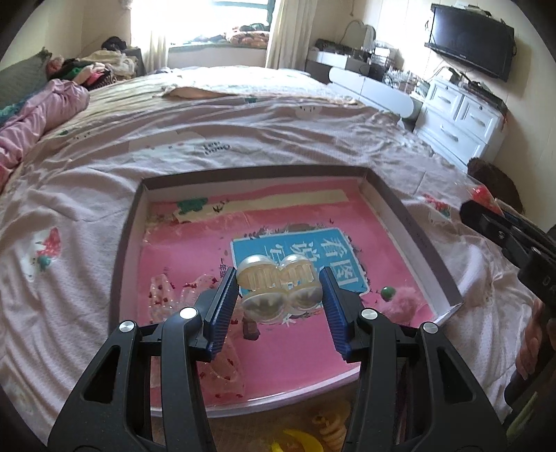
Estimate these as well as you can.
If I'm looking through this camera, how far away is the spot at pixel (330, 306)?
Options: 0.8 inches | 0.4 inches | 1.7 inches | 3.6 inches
3.6 inches
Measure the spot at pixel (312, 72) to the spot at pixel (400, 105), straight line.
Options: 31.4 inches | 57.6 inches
57.6 inches
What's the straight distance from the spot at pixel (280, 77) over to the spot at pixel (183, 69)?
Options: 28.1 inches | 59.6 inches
59.6 inches
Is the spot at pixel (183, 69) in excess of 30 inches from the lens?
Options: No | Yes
Yes
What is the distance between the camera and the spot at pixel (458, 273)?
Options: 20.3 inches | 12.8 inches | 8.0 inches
8.0 inches
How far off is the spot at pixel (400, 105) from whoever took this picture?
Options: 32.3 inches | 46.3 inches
46.3 inches
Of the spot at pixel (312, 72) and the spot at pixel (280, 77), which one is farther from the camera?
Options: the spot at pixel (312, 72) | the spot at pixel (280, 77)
the spot at pixel (312, 72)
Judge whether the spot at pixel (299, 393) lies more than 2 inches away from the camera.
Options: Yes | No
Yes
